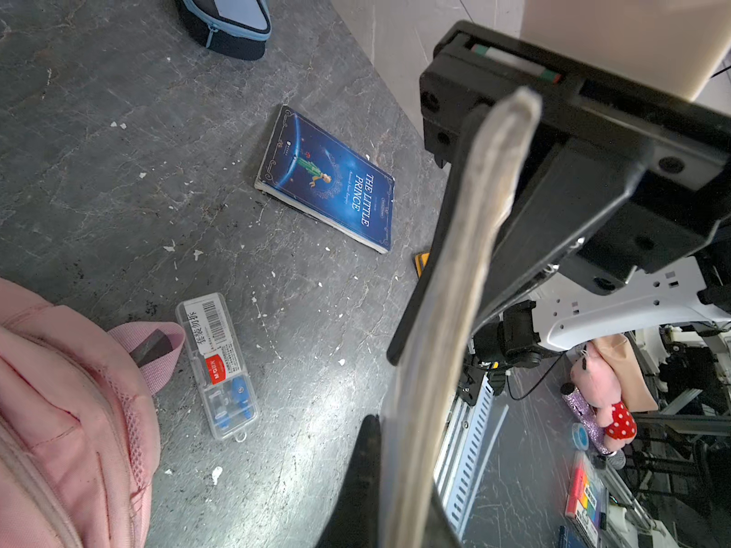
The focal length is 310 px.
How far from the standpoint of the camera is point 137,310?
0.297 m

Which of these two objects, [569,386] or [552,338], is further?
[569,386]

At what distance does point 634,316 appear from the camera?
31.4 centimetres

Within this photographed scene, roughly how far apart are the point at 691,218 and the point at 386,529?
0.114 metres

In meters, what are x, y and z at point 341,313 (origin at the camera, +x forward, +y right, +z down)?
(0.419, -0.030, 0.048)

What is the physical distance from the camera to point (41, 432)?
0.660 ft

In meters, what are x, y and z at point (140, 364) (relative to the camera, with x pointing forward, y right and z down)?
(0.278, -0.188, 0.071)

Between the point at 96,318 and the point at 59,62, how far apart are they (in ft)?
0.779

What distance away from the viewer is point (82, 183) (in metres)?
0.297

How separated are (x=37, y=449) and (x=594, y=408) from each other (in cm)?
88.4

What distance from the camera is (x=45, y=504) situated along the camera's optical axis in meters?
0.197

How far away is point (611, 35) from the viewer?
73mm

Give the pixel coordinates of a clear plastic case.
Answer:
(217, 366)

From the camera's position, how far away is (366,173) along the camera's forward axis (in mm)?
503

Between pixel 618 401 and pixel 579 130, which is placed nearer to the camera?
pixel 579 130

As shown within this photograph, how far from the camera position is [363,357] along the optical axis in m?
0.420

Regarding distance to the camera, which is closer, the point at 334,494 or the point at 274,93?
the point at 334,494

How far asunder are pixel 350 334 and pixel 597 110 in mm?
367
